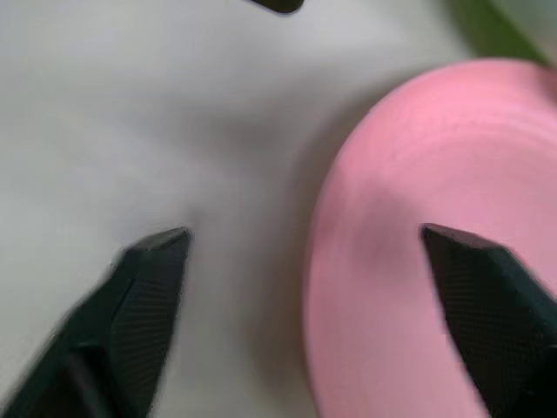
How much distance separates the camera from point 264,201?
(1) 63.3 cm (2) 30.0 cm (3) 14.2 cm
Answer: (3) 14.2 cm
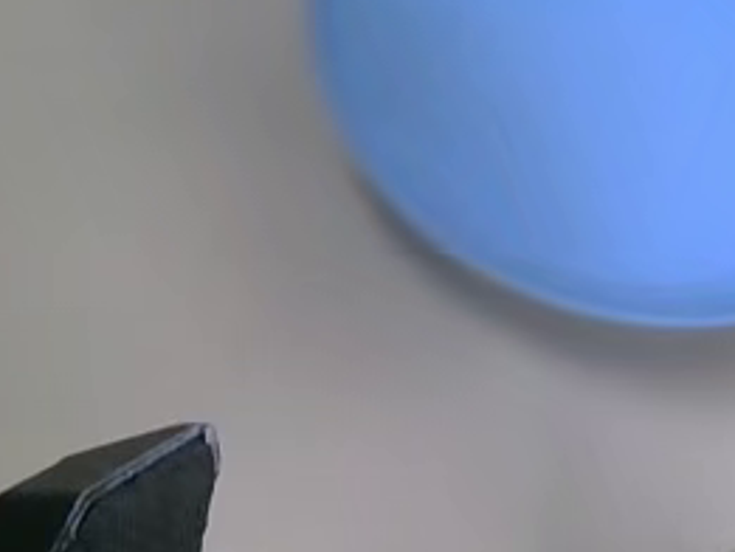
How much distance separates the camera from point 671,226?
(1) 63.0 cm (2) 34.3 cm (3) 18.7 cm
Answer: (2) 34.3 cm
